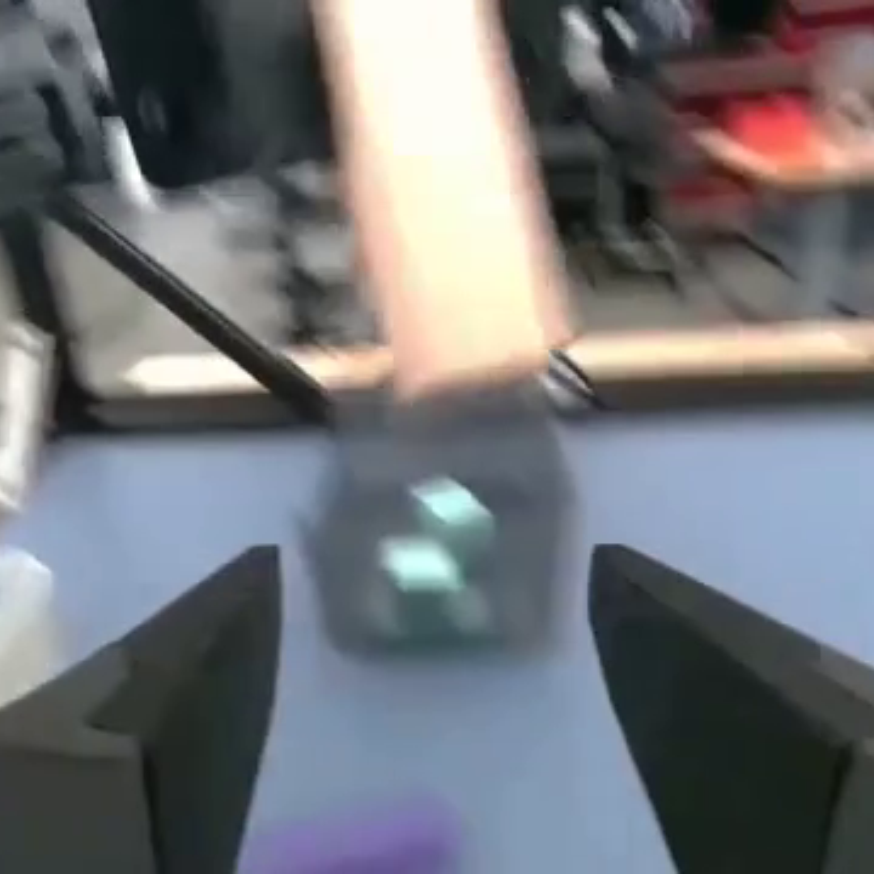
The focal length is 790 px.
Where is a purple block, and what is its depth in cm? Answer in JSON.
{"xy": [394, 838], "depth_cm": 29.8}
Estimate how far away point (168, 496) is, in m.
0.58
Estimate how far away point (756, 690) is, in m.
0.07
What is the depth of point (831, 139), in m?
2.03
